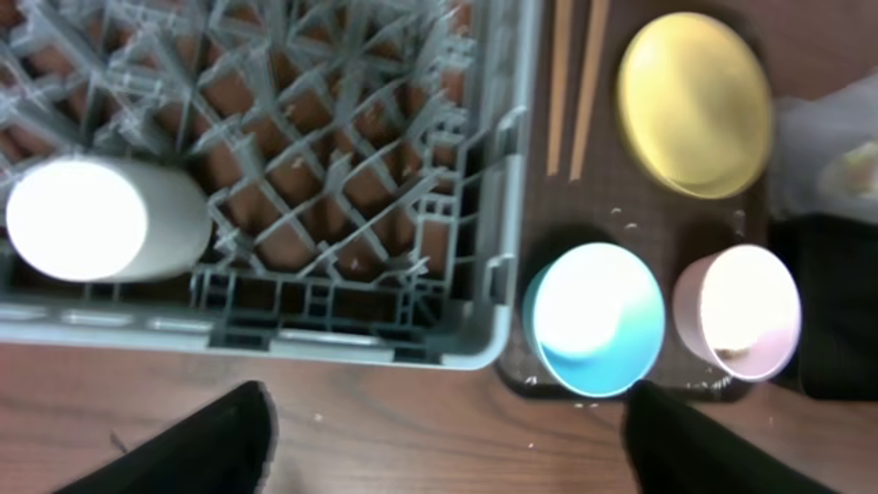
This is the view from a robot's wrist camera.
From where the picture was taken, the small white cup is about 21.0 centimeters away.
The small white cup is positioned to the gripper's left.
